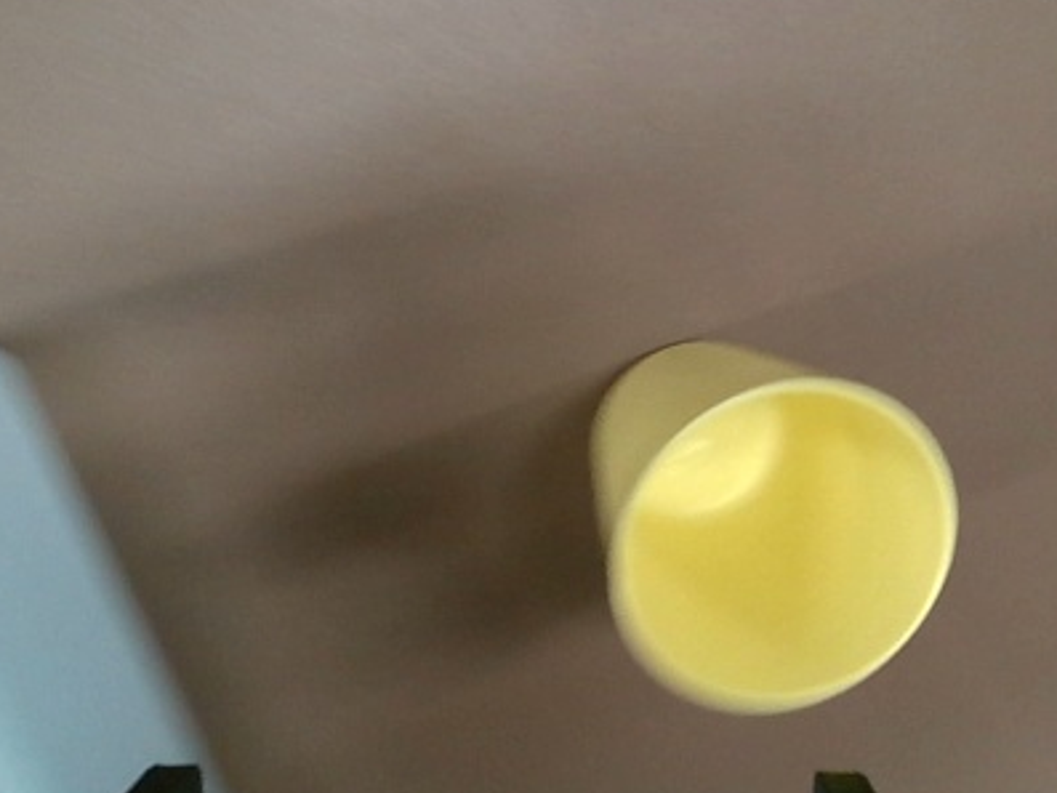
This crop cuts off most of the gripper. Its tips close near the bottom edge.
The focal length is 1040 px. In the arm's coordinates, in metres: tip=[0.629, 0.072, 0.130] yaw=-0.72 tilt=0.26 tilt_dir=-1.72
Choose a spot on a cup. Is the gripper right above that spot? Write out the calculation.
Cup: pixel (773, 498)
Spot straight below the gripper: (471, 471)
Offset right in the image ≈ 0.084 m
Offset up in the image ≈ -0.008 m
Image right, in the arm's axes = (cos(yaw), sin(yaw)) = (cos(-0.72), sin(-0.72)) = (0.752, -0.659)
Image up, in the arm's axes = (-sin(yaw), cos(yaw)) = (0.659, 0.752)
Move = offset right × image right + offset up × image up = 0.084 × (0.752, -0.659) + (-0.008) × (0.659, 0.752) = (0.058, -0.061) m
New position = tip + move = (0.629, 0.072) + (0.058, -0.061) = (0.687, 0.011) m
Distance to move = √(0.058² + (-0.061)²) = 0.084 m
Lined up (within 0.02 m)? 0.084 ≥ 0.02, so no
